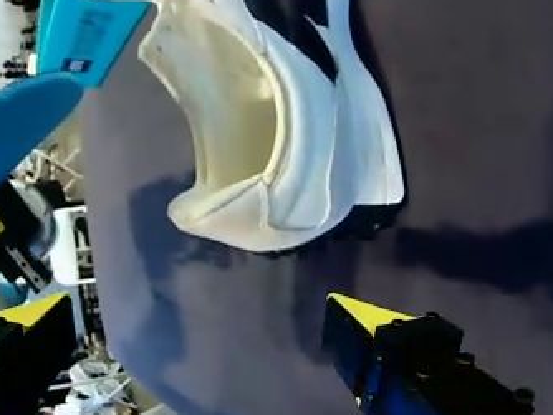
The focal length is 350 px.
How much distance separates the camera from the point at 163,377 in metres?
0.511

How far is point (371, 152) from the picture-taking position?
188 mm

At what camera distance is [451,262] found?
18.1cm

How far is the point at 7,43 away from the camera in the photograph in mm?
4705

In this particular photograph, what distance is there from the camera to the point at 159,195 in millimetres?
451

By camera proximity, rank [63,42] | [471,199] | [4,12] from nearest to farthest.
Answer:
[471,199] → [63,42] → [4,12]

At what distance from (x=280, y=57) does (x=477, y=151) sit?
115 mm

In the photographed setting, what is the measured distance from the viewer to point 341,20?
194 millimetres

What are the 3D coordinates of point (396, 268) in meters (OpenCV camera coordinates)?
(0.076, 0.039, 0.208)

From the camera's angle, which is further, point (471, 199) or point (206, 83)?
point (206, 83)

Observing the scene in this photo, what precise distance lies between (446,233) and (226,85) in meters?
0.154

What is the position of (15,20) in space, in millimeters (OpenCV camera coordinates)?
(-4950, -3663, 4645)

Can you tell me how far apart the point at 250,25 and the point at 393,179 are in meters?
0.114

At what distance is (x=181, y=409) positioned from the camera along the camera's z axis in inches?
18.63

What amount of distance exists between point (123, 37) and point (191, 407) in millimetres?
601

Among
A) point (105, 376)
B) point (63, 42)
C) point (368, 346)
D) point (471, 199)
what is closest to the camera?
point (368, 346)

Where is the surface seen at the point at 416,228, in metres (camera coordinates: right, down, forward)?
(0.084, 0.014, 0.196)

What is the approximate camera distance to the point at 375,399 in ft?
0.261

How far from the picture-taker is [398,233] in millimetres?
206

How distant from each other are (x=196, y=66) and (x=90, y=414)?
13.708 ft

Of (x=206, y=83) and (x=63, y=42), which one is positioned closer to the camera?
(x=206, y=83)

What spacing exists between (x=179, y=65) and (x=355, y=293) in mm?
186

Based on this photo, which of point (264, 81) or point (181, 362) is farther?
point (181, 362)
